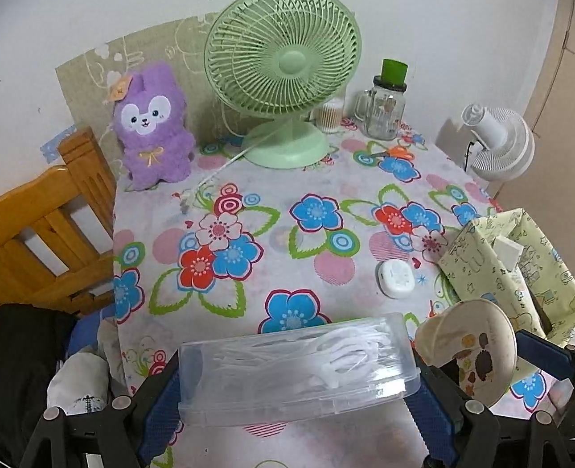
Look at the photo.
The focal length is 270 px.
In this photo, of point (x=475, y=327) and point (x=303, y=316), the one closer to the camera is point (x=475, y=327).
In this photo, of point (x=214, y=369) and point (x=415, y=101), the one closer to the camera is point (x=214, y=369).
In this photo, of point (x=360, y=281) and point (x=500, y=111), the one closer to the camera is point (x=360, y=281).
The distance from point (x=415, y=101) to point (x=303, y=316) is 74.3 cm.
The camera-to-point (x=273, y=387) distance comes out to 8.2 cm.
